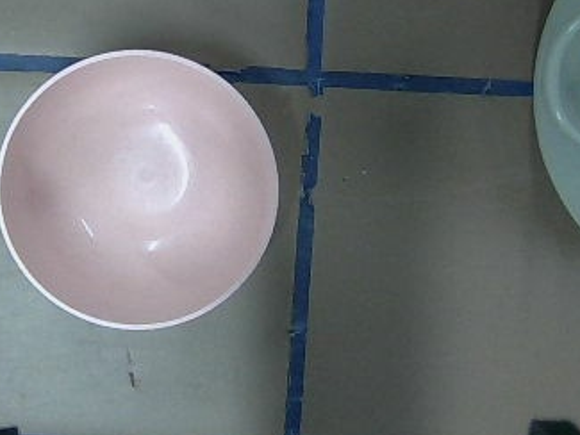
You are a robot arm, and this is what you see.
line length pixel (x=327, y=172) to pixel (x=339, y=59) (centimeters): 7
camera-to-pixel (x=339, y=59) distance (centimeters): 49
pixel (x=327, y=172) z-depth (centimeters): 51
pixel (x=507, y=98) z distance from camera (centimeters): 51
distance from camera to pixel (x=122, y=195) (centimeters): 49
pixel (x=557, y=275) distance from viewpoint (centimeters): 53
